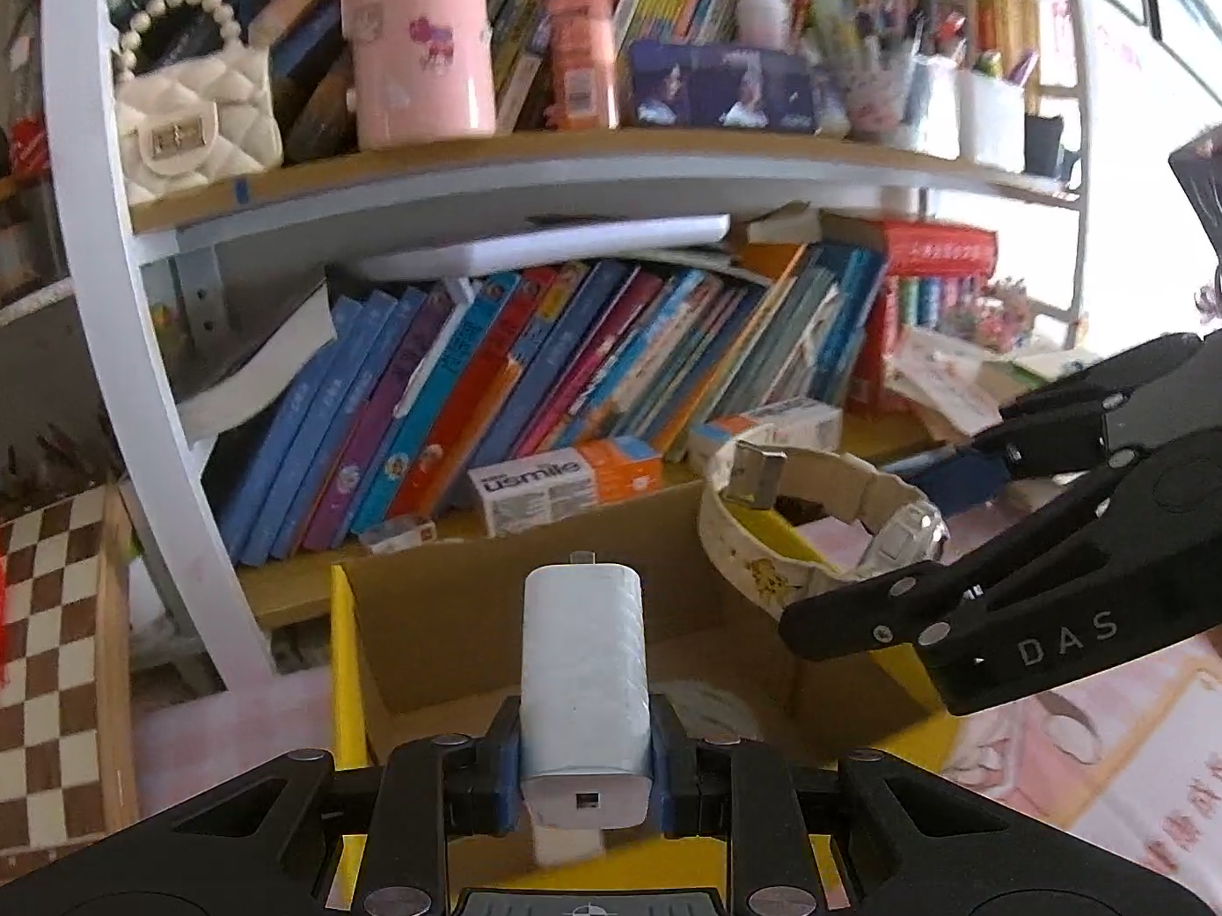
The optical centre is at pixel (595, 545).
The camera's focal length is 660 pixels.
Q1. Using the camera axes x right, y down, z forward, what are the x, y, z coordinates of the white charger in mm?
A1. -1, 41, 114

